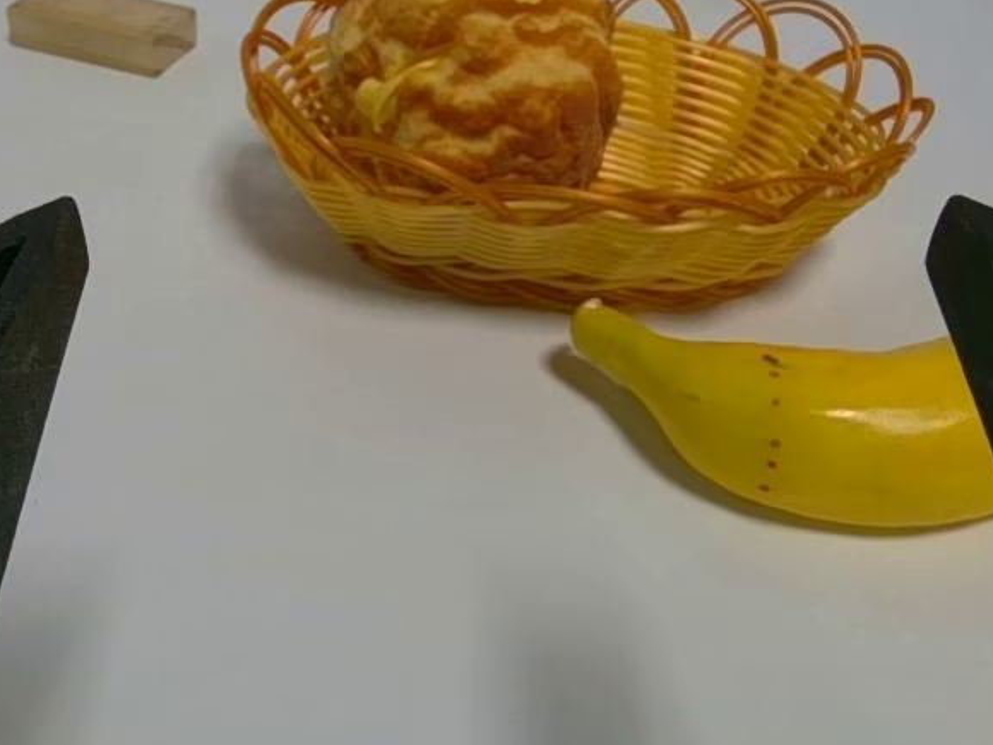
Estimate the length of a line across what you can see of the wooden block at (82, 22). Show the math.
True span: about 6.8 cm
Endpoints: (10, 6), (192, 47)
Apparent span = sqrt((192 - 10)^2 + (47 - 6)^2) = 187 px
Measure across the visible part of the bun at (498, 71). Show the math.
True span: about 6.9 cm
Endpoints: (332, 62), (618, 78)
Apparent span = sqrt((618 - 332)^2 + (78 - 62)^2) = 286 px
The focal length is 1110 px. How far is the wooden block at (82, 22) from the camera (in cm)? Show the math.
Depth = focal length * true span / apparent span = 1110 * 6.8 / 187 = 40.4 cm
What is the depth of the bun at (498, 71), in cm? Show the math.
Depth = focal length * true span / apparent span = 1110 * 6.9 / 286 = 26.8 cm
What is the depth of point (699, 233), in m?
0.266
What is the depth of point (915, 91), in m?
0.415
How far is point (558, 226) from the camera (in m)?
0.262
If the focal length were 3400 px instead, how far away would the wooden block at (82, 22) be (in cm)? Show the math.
Depth = focal length * true span / apparent span = 3400 * 6.8 / 187 = 123.6 cm
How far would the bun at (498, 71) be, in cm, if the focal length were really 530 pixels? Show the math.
Depth = focal length * true span / apparent span = 530 * 6.9 / 286 = 12.8 cm
